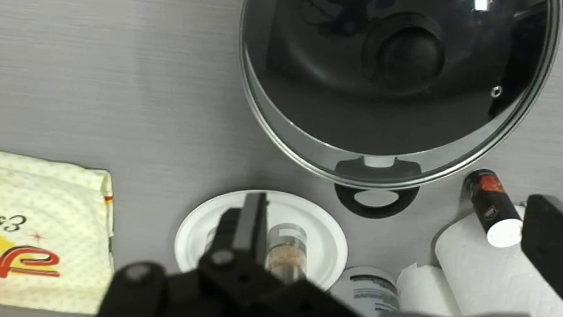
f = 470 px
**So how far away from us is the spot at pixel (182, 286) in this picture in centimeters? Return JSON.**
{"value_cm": 11.3}

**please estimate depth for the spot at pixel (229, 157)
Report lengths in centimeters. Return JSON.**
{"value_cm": 58.1}

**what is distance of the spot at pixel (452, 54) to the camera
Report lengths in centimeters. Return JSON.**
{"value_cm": 36.7}

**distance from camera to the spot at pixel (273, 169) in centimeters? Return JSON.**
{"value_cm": 58.9}

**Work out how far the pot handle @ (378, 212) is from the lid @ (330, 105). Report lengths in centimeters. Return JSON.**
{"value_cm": 14.7}

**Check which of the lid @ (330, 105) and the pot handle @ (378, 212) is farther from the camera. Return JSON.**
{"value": "pot handle"}

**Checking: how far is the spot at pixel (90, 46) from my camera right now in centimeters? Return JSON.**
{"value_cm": 51.1}

